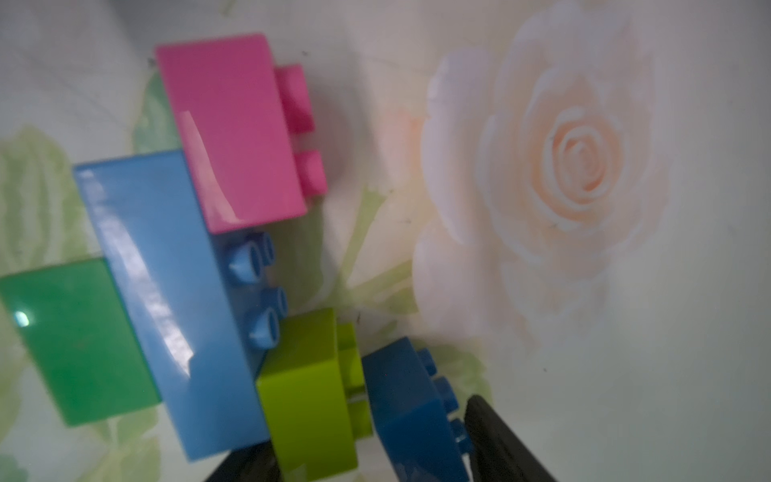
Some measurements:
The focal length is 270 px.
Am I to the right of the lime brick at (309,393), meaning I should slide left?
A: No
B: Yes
B: Yes
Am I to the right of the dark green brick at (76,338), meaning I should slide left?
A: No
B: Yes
B: Yes
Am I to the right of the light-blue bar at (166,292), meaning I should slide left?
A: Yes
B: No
A: Yes
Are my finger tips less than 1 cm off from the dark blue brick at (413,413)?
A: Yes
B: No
B: No
